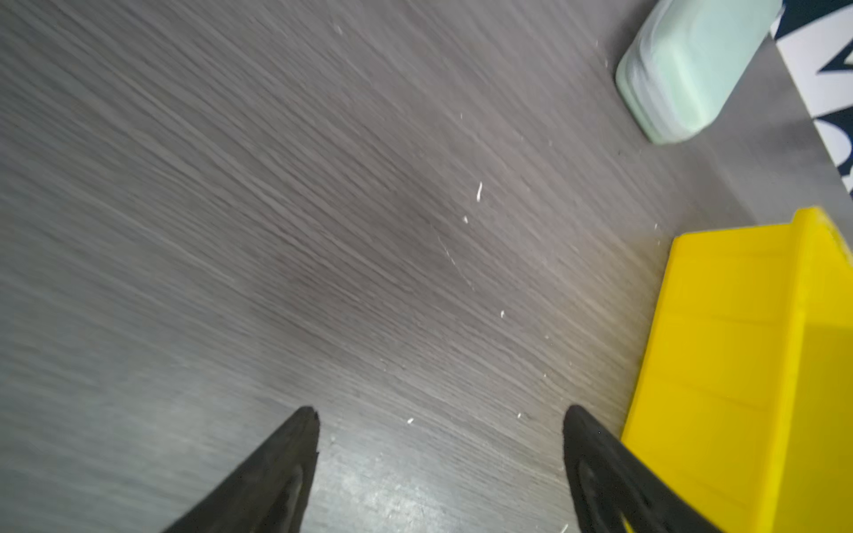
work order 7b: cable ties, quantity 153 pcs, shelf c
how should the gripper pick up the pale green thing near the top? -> grip it gently across its narrower sides
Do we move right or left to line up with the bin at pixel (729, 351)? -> right
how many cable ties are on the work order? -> 153 pcs
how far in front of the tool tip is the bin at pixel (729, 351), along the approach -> about 7.0 centimeters
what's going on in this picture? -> two dark gripper fingers hover over a grey wood-grain surface dotted with small white specks, with a yellow bin at the right, a pale green rounded object near the top and part of a black and white pattern in the corner.
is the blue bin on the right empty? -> the bin is yellow, not blue
